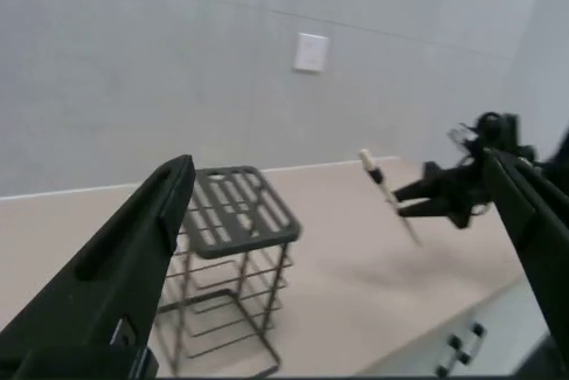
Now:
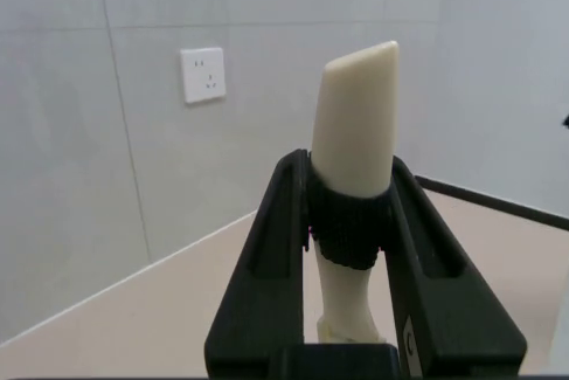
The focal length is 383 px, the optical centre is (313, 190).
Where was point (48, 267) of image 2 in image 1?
[186, 149]
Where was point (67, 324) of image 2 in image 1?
hidden
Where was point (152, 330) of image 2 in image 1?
hidden
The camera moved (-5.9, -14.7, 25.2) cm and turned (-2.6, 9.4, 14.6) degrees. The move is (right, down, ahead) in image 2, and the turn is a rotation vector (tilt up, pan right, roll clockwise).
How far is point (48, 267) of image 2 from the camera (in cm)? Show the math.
Same point in image 1: (186, 149)
Lens distortion: small
Without the rotation = (186, 149) rotated by (2.6, -9.4, -14.6) degrees = (102, 172)
Shift in y = 172 - 267 = -95 px
Pixels from centre = 172 - 190 = -18 px
Depth = (focal length × move down - pixels from centre × move ahead) / shift = (383 × (-14.7) - (-18) × 25.2) / (-95) = (-5630.1 - (-453.6)) / (-95) = -5176.5 / (-95) = 54.5 cm
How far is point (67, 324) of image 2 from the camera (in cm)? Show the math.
Same point in image 1: hidden, so can't triangulate
Depth by eye ≈ 57.0 cm
